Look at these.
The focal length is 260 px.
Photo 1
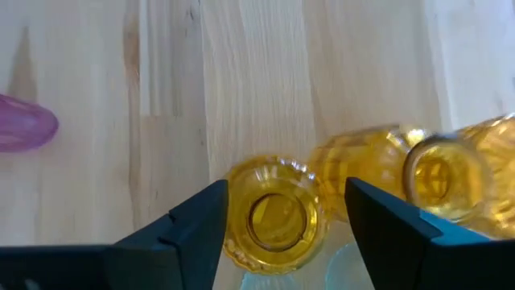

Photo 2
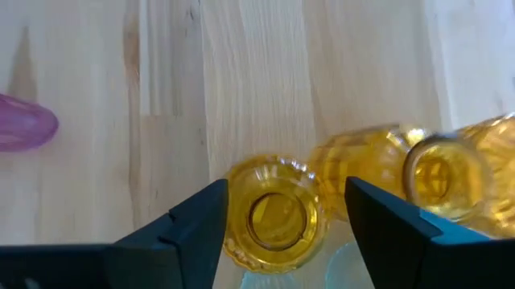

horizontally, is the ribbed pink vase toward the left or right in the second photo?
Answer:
left
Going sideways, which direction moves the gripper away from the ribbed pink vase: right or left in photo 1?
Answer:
right
